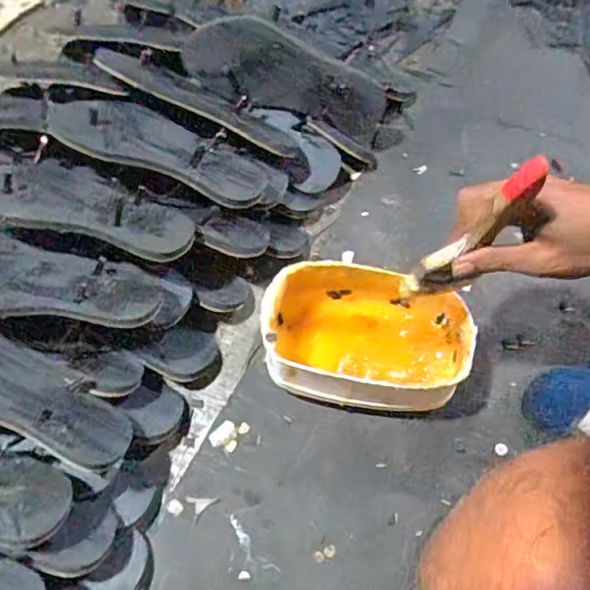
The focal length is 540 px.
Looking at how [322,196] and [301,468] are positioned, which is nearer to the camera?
[301,468]

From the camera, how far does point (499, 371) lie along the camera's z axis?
1.882 feet

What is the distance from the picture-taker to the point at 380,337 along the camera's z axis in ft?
1.916

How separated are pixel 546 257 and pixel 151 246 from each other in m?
0.356

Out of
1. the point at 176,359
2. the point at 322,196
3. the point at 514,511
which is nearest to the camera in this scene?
the point at 514,511

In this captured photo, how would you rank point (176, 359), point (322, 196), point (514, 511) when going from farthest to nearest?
point (322, 196) → point (176, 359) → point (514, 511)

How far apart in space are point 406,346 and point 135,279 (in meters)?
0.293

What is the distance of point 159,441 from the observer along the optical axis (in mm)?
548

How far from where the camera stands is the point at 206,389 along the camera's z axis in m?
0.595

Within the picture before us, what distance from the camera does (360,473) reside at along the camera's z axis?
0.545 metres

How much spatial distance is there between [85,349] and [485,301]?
16.79 inches

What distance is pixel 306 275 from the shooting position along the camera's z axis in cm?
55.2

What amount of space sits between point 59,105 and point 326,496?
51.1cm

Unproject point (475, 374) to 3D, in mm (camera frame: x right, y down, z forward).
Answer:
(194, 85, 574)

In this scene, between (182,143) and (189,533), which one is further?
(182,143)

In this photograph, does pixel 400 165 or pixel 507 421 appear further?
pixel 400 165

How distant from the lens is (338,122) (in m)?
0.675

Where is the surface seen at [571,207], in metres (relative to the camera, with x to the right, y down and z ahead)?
(0.195, -0.062, 0.379)

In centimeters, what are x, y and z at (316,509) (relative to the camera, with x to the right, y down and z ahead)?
(2.1, 21.3, 53.1)

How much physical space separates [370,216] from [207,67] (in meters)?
0.261

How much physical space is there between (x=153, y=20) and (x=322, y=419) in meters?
0.522

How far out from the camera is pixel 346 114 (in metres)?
0.677

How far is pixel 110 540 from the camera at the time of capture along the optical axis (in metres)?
0.490
